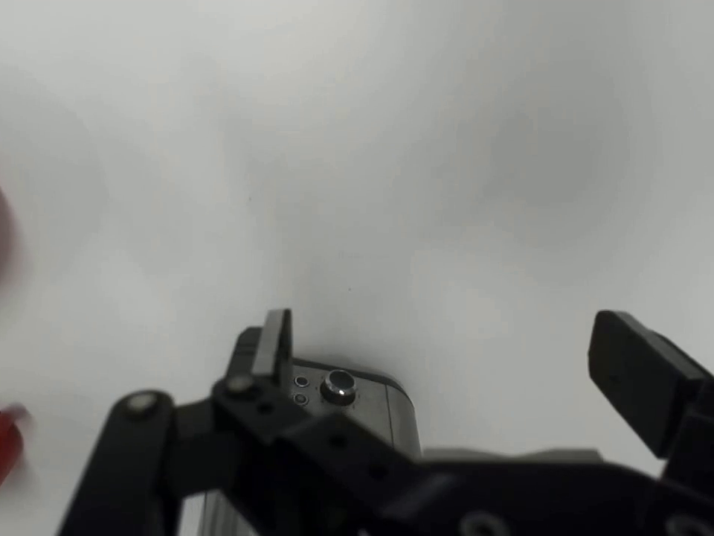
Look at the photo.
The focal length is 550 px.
Check: the spot at (224,131) nearer than 200 millimetres to camera? True or false?
false

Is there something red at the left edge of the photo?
Yes, part of something red shows at the left edge.

Distance, the spot at (511,446) to the point seen at (372,406)? Roughly is fine.
roughly 161 millimetres

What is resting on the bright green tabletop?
The surface is white, not green.

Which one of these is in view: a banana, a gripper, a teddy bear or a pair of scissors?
Gripper

what is distance between the spot at (18,61) and the spot at (253,54)
Roughly is fine.
roughly 152 millimetres

